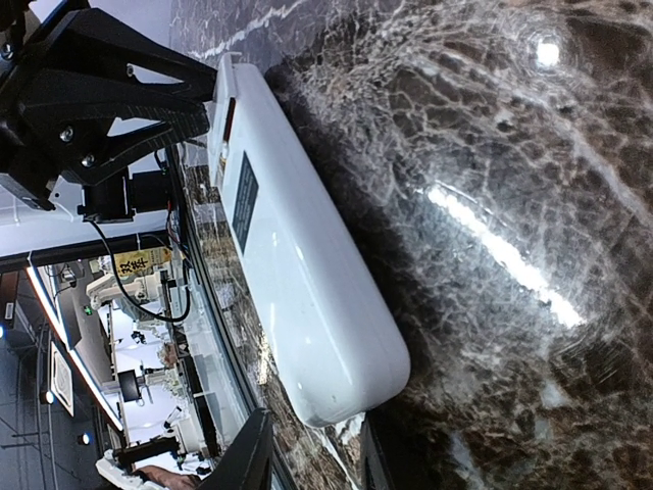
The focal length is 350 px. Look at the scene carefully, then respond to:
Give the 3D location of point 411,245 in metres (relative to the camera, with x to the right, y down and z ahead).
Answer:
(0.020, 0.000, 0.073)

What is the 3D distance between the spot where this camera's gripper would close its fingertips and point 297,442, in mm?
94

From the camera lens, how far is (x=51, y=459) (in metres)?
3.213

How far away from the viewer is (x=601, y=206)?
3.6 centimetres

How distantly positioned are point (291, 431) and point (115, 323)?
428.1 centimetres

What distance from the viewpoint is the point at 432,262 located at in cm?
6.8

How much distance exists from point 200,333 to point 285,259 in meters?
0.426

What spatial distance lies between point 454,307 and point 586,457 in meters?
0.038

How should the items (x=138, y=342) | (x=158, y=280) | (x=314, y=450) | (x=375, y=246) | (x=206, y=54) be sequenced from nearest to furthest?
1. (x=375, y=246)
2. (x=314, y=450)
3. (x=206, y=54)
4. (x=158, y=280)
5. (x=138, y=342)

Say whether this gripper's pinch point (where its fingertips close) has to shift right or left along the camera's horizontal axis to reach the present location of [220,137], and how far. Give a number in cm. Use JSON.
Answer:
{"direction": "left", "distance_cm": 3.8}

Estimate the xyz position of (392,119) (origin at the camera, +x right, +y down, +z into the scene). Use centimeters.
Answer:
(1.6, -2.7, 7.1)

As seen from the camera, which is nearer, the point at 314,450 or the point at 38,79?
the point at 38,79

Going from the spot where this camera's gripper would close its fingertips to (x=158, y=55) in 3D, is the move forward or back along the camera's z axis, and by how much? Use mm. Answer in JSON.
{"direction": "forward", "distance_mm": 29}

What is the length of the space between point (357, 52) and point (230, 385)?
328 millimetres

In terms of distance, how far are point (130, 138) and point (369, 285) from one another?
0.430ft

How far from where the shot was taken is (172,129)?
133 mm

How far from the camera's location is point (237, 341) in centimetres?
25.6

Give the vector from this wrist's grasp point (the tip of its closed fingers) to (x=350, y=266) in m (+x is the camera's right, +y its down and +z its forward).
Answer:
(0.007, -0.047, -0.019)

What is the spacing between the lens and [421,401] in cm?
7.6

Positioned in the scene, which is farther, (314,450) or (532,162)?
(314,450)

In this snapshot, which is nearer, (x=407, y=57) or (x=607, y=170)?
(x=607, y=170)

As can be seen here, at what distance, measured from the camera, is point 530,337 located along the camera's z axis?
0.160 ft

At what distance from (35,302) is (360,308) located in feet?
19.603

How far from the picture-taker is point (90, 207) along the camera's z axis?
0.404m

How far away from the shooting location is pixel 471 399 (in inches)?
2.43

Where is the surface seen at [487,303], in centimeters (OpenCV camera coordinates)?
(3.0, 1.0, 5.7)

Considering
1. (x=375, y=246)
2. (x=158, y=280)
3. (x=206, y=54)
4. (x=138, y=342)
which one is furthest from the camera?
(x=138, y=342)
